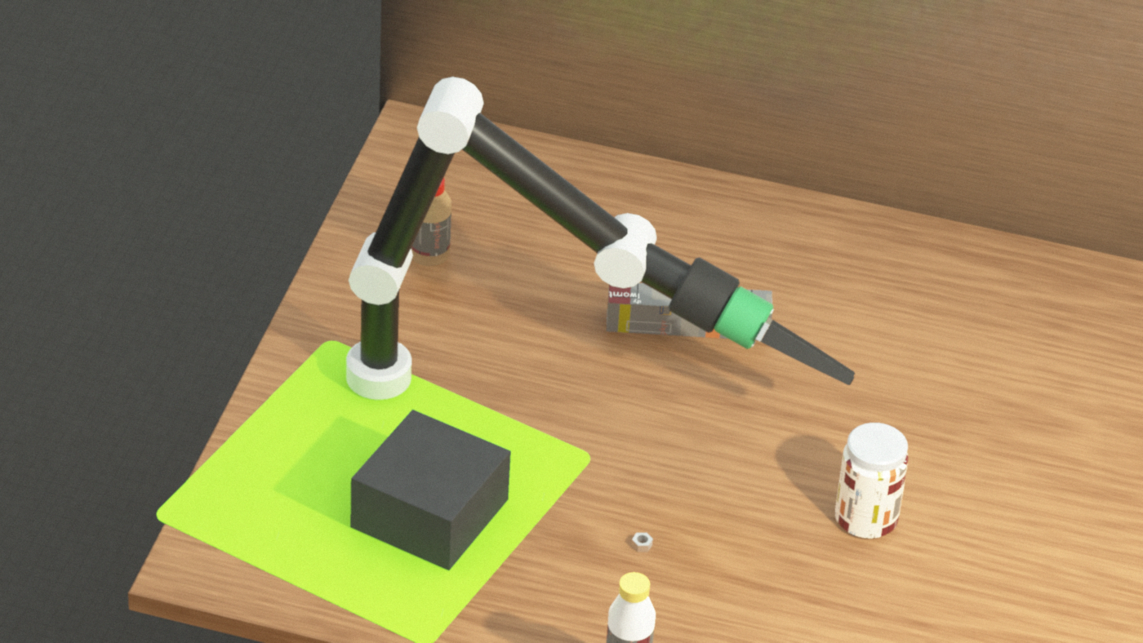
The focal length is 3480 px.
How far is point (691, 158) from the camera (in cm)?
422.0
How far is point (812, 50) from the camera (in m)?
4.07
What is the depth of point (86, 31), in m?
5.58
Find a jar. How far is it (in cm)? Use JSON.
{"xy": [872, 481], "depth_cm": 369.7}
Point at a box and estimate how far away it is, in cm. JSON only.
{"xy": [430, 489], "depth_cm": 367.5}
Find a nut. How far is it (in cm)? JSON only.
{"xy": [642, 538], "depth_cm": 373.8}
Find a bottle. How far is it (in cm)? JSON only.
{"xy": [632, 612], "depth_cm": 349.5}
